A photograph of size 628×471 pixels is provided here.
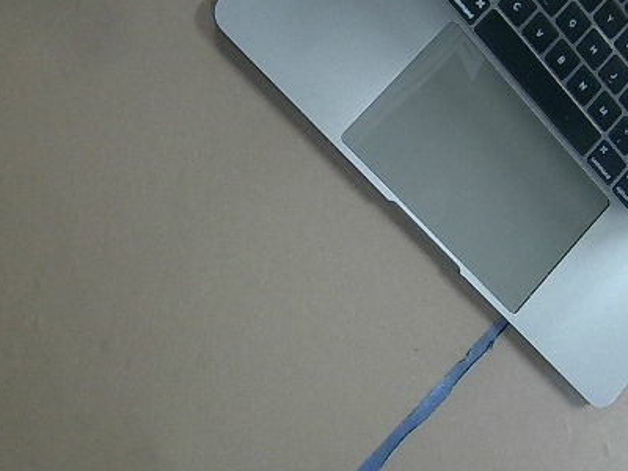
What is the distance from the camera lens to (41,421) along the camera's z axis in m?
0.350

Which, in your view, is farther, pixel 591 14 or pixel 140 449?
pixel 591 14

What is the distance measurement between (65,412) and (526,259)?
24.5 centimetres

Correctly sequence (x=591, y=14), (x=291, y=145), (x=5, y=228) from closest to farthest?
(x=5, y=228) → (x=291, y=145) → (x=591, y=14)

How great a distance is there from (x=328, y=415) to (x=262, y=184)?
0.407 feet

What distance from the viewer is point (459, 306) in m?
0.390

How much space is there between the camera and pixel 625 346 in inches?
16.32

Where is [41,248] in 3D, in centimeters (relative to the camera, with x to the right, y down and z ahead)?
(-12.2, 0.6, 34.2)

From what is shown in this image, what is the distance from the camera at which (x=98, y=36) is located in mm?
337

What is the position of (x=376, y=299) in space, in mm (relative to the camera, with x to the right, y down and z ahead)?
(32, 33, 379)

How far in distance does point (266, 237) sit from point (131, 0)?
0.413 ft

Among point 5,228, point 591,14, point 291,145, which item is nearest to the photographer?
point 5,228

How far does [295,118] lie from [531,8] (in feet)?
0.461

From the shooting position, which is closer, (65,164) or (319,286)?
(65,164)

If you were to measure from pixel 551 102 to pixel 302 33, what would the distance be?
14.1 centimetres

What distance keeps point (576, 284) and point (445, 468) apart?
126 mm

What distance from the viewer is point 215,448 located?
0.369 meters

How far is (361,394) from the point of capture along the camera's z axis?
1.258ft

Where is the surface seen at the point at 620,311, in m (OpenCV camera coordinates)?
(0.178, 0.044, 0.411)

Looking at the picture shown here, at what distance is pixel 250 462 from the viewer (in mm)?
374

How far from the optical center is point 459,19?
371mm

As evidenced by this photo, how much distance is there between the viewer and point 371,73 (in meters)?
0.364

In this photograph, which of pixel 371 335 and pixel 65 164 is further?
pixel 371 335
